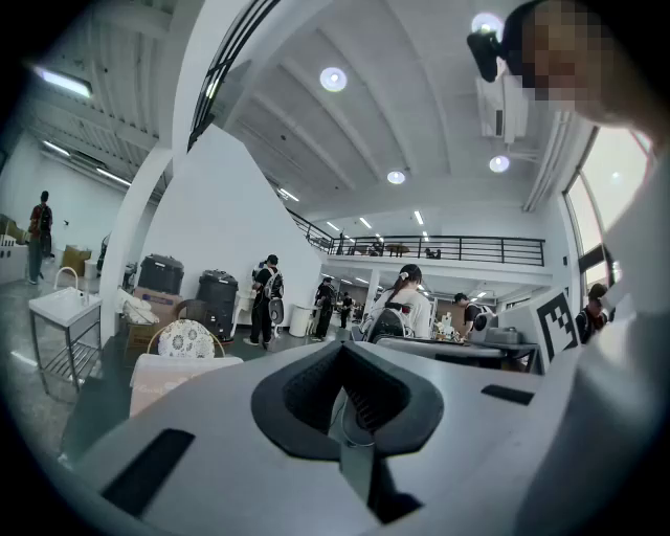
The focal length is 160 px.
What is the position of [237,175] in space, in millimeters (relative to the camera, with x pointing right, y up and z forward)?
(-1926, 1757, 2510)

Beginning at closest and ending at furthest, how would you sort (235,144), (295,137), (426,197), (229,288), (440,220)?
(229,288)
(235,144)
(295,137)
(426,197)
(440,220)

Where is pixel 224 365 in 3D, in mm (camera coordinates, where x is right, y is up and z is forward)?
(-652, -582, 713)

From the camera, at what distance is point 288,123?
3.990m

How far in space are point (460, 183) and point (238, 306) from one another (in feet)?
24.468

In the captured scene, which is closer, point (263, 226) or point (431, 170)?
point (263, 226)

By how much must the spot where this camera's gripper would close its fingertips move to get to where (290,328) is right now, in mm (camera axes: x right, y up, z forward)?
(-1108, -1429, 3421)

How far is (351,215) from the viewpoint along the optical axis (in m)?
7.190

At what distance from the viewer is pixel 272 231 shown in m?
3.291

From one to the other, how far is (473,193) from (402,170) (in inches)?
108.03

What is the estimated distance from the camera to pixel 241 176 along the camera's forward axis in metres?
2.580

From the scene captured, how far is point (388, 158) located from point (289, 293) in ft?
18.450

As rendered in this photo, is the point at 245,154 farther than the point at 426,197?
No

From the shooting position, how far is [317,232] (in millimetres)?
6740

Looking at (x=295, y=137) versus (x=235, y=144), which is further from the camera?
(x=295, y=137)

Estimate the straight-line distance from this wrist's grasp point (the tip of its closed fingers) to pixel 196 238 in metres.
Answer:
3.166

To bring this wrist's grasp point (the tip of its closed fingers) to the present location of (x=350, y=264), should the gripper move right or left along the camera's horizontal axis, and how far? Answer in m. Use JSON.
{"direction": "right", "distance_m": 0.512}

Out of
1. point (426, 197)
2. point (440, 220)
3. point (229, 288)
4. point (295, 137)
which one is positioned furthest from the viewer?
point (440, 220)

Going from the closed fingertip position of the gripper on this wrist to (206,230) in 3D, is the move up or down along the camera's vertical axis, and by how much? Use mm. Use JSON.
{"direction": "up", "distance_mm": 665}

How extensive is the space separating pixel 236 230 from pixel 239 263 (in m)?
0.628

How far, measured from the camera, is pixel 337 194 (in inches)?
289.16

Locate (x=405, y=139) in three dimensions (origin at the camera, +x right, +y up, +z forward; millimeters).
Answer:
(2155, 3964, 3933)

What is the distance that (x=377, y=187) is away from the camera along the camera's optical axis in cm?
634.2

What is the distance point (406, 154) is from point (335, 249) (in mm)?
4860

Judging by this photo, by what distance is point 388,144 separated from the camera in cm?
441.2

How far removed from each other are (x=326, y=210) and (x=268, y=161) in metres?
3.630

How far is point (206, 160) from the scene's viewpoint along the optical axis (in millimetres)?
2014
